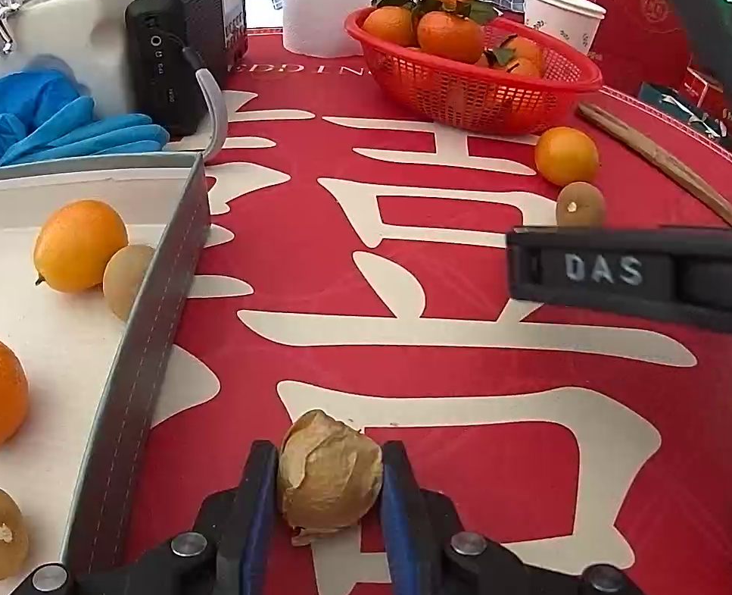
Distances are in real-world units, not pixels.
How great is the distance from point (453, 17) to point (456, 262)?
0.510 feet

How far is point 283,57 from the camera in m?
0.347

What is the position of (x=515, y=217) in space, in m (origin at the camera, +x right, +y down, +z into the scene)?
(0.072, -0.039, 0.213)

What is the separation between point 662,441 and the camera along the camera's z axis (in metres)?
0.137

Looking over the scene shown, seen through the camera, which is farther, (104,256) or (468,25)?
(468,25)

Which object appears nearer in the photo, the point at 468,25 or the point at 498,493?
the point at 498,493

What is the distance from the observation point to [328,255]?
0.184m

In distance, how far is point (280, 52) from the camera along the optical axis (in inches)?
13.97

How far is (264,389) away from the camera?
14.0 cm

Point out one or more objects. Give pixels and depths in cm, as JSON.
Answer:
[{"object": "papery husked berry", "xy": [328, 481], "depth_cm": 9.9}, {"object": "grey-walled tray", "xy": [153, 307], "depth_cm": 12.5}, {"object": "small orange", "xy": [79, 245], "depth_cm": 13.9}, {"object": "red tablecloth", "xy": [487, 353], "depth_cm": 15.7}]

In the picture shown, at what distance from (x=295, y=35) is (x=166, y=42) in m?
0.174

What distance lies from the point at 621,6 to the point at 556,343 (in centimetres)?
138.3

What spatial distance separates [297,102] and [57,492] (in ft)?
0.847

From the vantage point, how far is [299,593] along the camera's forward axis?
100 millimetres

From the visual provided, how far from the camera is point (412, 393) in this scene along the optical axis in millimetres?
144

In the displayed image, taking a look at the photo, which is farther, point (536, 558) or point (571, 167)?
point (571, 167)

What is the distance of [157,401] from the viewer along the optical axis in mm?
132

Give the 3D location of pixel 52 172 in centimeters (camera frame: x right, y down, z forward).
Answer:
(-13.3, -5.8, 16.3)
